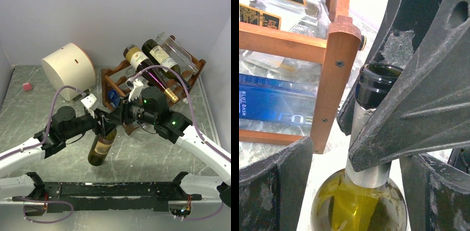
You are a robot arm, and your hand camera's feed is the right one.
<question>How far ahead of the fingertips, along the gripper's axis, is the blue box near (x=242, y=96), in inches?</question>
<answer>~5.7 in</answer>
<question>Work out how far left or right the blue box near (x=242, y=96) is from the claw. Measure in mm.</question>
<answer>Left: 183 mm</answer>
